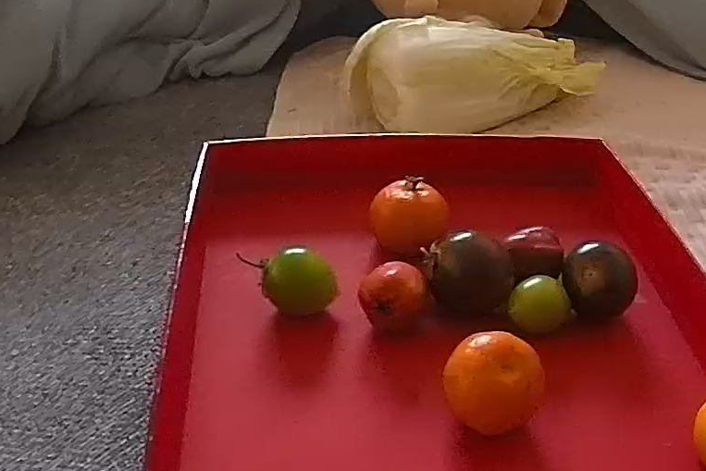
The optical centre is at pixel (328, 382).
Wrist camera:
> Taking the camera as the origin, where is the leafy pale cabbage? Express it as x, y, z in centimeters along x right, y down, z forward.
(8.5, -16.9, 42.2)
